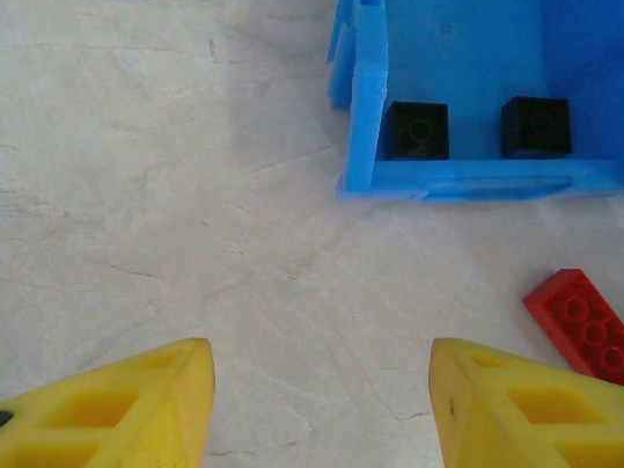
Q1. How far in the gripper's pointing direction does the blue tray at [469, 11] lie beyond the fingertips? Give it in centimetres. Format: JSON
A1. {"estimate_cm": 24.4}

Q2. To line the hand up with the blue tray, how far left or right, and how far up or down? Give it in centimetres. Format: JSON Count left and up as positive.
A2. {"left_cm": -9.7, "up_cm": 4.9}

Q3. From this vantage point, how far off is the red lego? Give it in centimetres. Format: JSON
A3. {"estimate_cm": 24.8}

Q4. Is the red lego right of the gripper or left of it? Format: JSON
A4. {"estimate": "right"}

